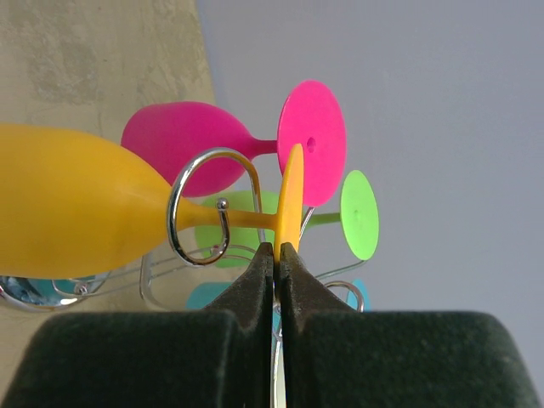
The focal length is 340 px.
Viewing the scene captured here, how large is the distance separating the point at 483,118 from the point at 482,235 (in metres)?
0.173

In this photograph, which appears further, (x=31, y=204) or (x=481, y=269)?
(x=481, y=269)

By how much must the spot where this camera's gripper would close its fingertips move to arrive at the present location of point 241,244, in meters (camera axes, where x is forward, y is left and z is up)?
(0.165, 0.033, -0.018)

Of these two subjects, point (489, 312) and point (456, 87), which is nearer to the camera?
point (456, 87)

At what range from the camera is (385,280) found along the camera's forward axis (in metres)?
0.603

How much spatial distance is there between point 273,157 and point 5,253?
494 mm

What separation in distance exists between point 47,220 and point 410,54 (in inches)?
18.50

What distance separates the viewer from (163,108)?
0.265 metres

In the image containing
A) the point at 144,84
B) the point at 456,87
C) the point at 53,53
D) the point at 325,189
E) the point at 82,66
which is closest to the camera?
the point at 325,189

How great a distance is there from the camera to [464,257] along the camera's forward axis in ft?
1.707

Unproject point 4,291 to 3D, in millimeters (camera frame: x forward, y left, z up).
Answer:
(339, 281, -85)

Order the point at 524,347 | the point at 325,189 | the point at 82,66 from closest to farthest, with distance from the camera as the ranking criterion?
the point at 325,189 < the point at 82,66 < the point at 524,347

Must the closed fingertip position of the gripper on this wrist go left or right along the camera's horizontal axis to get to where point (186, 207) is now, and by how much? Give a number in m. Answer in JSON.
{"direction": "left", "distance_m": 0.043}

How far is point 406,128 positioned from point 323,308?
472mm

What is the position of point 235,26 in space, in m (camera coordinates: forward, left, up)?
(0.554, 0.070, 0.304)

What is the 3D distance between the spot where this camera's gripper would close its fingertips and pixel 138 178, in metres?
0.074

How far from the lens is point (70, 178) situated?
0.487 feet

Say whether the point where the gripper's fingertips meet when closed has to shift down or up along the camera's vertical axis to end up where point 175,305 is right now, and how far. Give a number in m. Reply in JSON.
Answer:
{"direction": "down", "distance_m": 0.146}

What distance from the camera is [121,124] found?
459 mm

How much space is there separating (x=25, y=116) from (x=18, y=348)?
0.843 ft

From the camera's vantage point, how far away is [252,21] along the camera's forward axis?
21.17 inches

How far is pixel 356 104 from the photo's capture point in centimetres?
51.1

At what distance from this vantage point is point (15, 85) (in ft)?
1.159

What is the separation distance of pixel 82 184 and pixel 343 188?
0.178 m

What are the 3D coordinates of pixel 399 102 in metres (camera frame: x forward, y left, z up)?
(0.482, -0.176, 0.154)

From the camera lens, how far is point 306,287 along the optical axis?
0.091 m

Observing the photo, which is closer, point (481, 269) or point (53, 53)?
point (53, 53)
